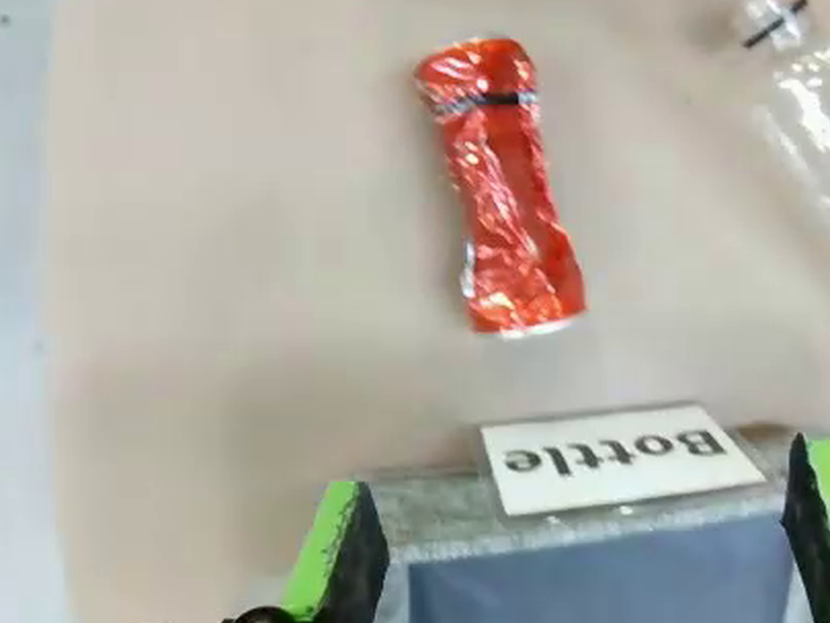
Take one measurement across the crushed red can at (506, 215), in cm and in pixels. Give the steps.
Real size ≈ 12.3 cm
Edge pixels: (467, 41), (533, 332)
Apparent size = sqrt((533 - 467)^2 + (332 - 41)^2) = 298 px
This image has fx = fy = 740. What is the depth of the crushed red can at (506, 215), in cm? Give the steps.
Distance = focal length * real size / apparent size = 740 * 12.3 / 298 = 30.5 cm
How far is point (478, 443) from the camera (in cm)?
34.5
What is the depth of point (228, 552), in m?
0.330
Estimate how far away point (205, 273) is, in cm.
33.1
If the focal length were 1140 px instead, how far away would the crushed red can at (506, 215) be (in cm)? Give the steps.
Distance = focal length * real size / apparent size = 1140 * 12.3 / 298 = 47.1 cm
